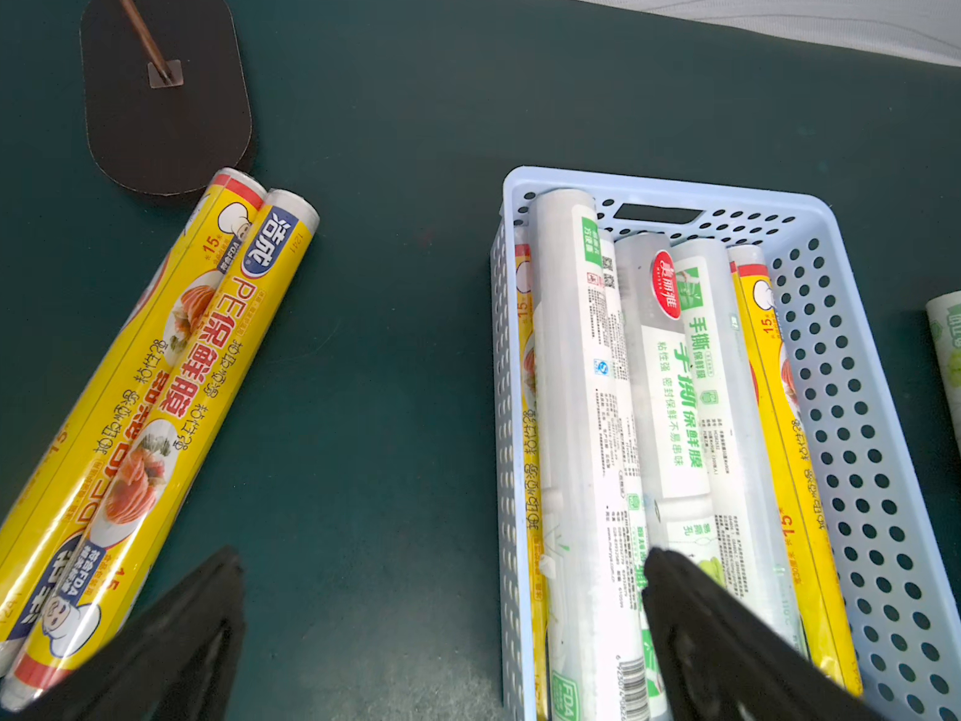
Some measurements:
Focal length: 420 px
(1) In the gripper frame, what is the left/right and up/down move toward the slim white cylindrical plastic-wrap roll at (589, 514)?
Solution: Right: 7.5 cm, then down: 9.1 cm
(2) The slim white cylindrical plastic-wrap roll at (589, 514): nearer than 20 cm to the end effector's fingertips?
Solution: Yes
